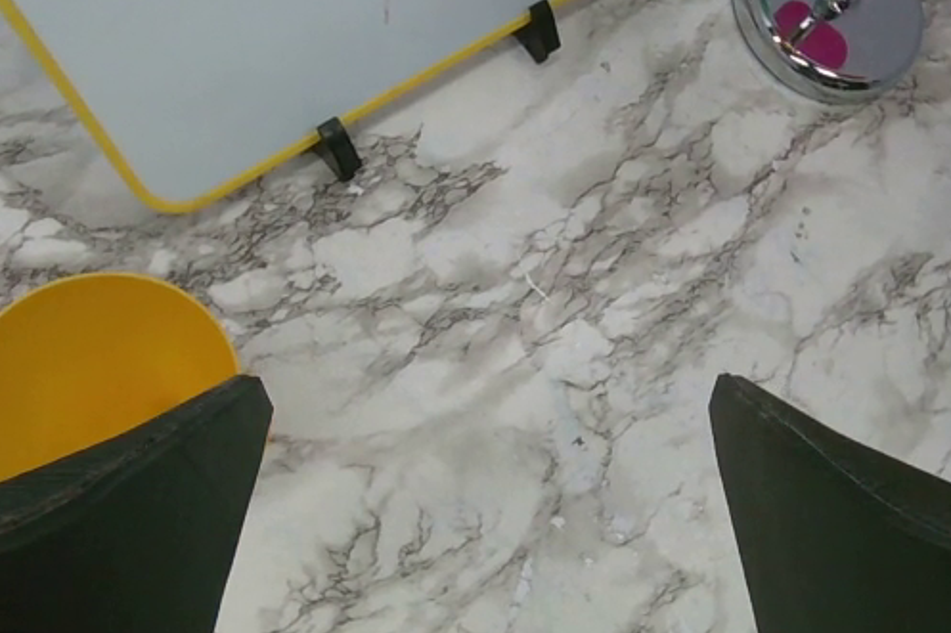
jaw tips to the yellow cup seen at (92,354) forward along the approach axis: 8.6 centimeters
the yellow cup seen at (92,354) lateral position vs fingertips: Left by 15.9 centimeters
